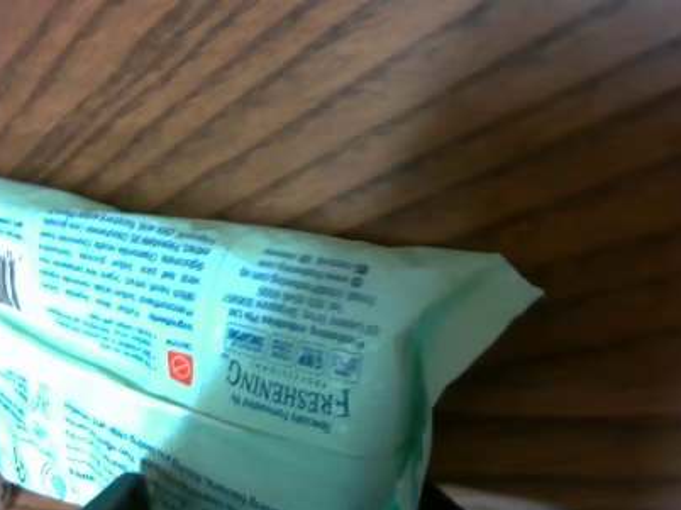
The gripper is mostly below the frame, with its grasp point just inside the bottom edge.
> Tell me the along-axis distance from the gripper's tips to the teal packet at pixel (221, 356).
~0.006m.
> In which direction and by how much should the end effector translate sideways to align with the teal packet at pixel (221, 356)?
Left by 0.009m.
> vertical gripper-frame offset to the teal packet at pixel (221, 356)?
Up by 0.026m.
